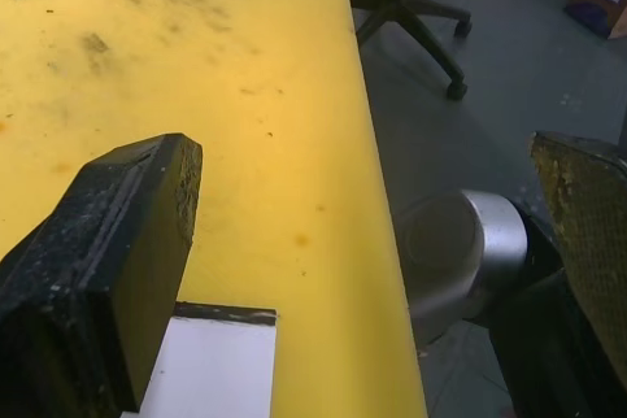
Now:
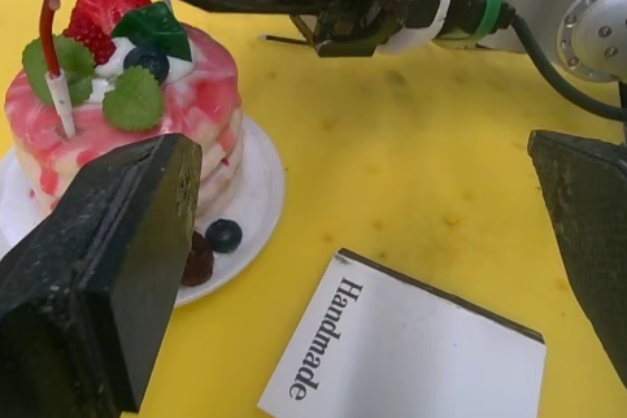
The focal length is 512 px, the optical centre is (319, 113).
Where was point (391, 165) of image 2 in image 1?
[85, 155]
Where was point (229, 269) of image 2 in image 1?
out of view
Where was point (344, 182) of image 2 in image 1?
[18, 195]
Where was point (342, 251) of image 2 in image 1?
hidden
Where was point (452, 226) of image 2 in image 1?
hidden
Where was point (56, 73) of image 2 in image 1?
out of view
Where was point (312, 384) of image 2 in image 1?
out of view
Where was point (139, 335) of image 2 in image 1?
on the gripper
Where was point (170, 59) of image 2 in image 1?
out of view
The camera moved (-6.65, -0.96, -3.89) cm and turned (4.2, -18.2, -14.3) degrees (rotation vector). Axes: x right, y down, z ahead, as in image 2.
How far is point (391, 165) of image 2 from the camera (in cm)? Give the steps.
Match in image 1: (85, 155)
Lens distortion: small
Corrected for the turn = (85, 155) rotated by (-4.2, 18.2, 14.3) degrees = (253, 152)
Shift in x = 253 - 391 = -138 px
Pixels from centre = 253 - 319 = -66 px
Depth = (focal length * move right - pixels from centre * move ahead) / shift = (512 * (-6.65) - (-66) * (-3.89)) / (-138) = (-3404.8 - 256.74) / (-138) = -3661.54 / (-138) = 26.5 cm
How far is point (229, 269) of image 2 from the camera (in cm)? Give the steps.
Match in image 1: out of view, so can't triangulate
Depth by eye ~ 19.7 cm
